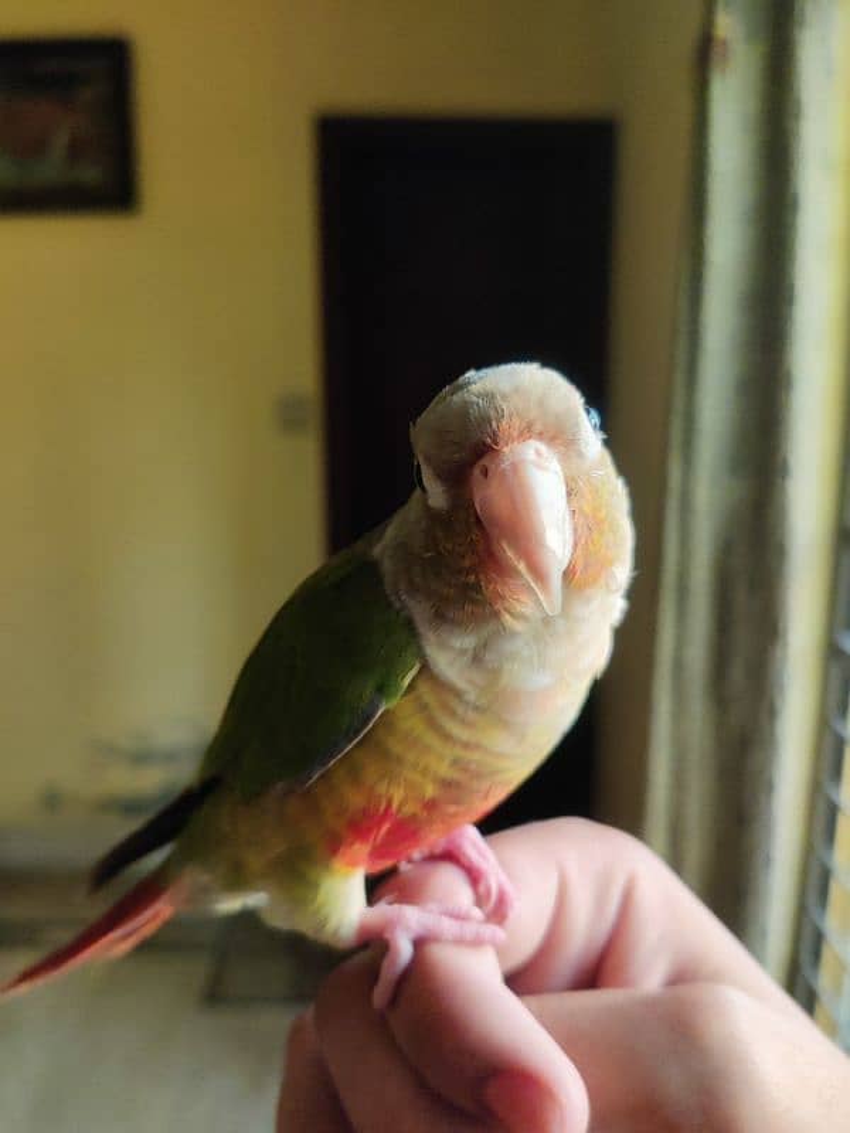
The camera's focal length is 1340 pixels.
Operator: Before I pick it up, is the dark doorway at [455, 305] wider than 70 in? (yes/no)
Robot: no
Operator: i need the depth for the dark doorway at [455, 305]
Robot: around 395.3 cm
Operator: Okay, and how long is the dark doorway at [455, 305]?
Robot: around 205.0 cm
